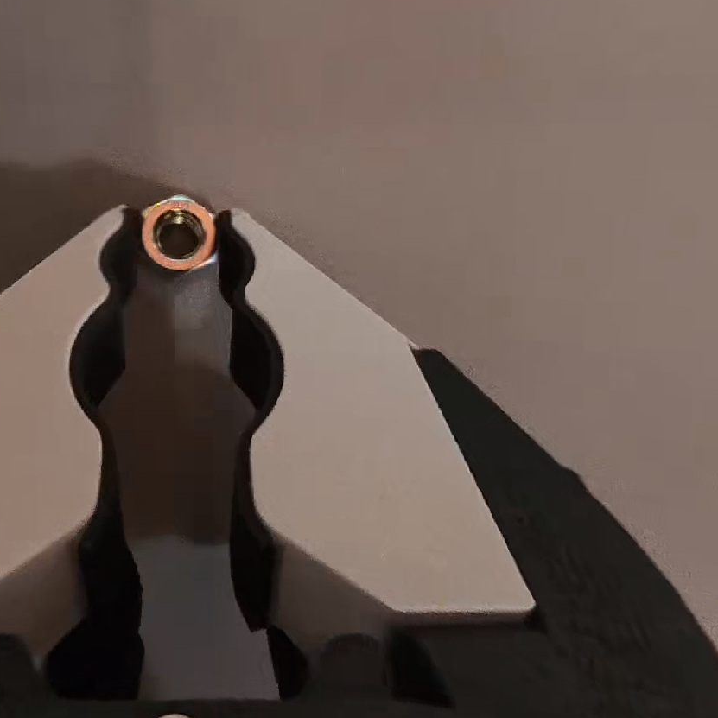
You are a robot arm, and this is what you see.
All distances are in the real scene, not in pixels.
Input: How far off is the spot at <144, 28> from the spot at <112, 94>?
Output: 0.020 m
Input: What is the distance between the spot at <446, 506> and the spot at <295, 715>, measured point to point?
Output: 0.030 m
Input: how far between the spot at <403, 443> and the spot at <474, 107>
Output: 0.116 m
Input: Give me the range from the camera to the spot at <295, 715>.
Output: 0.056 m
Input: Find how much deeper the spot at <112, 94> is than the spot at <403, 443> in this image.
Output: 0.061 m
